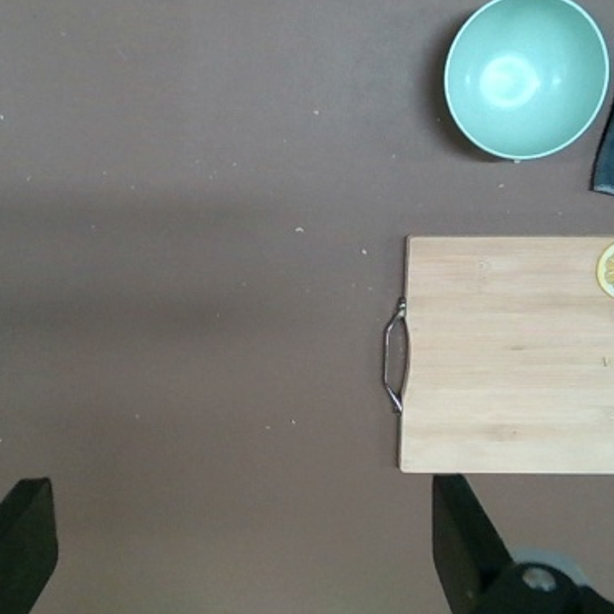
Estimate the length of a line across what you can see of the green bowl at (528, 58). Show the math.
True span ≈ 13.0 cm
Opposite edges: (445, 74), (608, 74)
Apparent span = 608 − 445 = 163 px
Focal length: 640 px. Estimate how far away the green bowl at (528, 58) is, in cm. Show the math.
Depth = focal length × true span ÷ apparent span = 640 × 13.0 ÷ 163 = 51.0 cm
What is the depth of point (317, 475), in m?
0.65
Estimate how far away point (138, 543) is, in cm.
66.9
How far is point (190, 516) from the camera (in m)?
0.66
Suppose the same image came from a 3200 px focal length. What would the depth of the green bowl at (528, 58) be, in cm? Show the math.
Depth = focal length × true span ÷ apparent span = 3200 × 13.0 ÷ 163 = 255.2 cm
